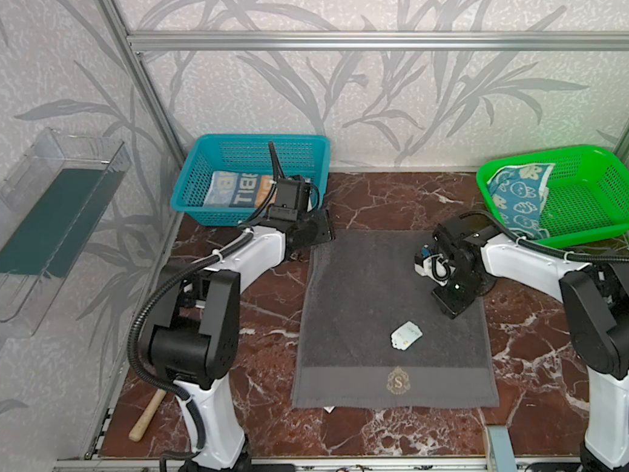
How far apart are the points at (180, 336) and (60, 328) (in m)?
0.45
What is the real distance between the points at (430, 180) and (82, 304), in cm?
83.9
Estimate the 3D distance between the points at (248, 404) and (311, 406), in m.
0.12
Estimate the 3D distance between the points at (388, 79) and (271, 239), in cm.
56.0
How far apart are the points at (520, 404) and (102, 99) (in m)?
1.03
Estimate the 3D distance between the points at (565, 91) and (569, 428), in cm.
75.4
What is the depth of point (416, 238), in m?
1.08
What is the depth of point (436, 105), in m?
1.13
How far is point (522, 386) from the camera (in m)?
0.87
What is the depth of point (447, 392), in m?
0.85
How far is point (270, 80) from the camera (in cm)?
106.5
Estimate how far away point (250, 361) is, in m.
0.90
